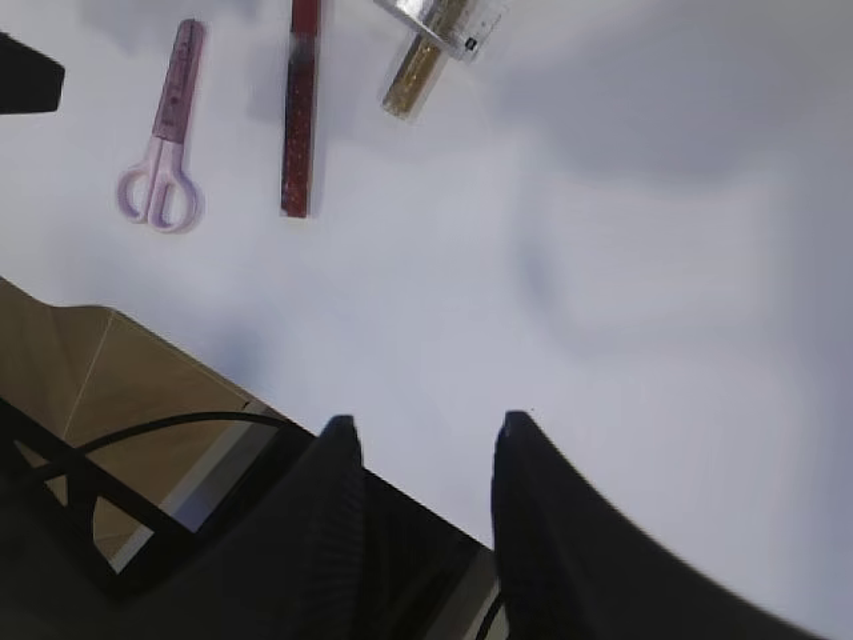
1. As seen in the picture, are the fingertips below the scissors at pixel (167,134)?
yes
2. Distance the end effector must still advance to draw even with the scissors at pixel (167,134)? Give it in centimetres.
29.5 centimetres
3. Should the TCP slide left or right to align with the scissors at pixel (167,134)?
left
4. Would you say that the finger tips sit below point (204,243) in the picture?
yes
